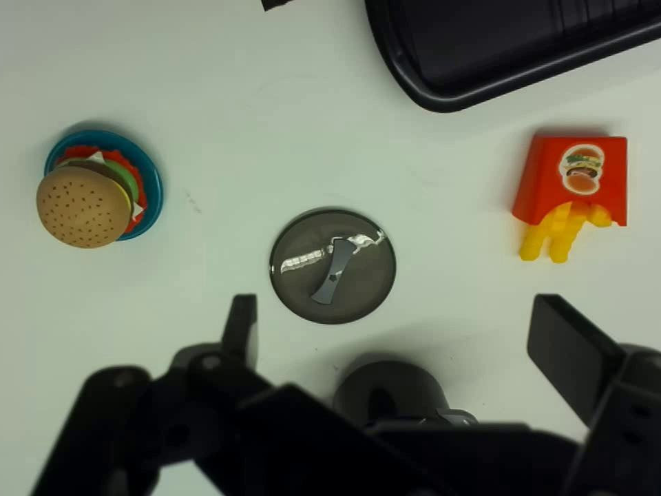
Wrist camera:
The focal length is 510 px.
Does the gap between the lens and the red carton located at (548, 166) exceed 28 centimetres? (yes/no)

yes

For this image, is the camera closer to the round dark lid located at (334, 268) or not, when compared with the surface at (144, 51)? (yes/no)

no

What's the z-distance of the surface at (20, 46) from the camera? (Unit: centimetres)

~37.6 centimetres

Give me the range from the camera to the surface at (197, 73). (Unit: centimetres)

~38.9 centimetres

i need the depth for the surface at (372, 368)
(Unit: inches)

~19.1 inches

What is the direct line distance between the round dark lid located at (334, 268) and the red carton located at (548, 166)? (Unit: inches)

~7.3 inches

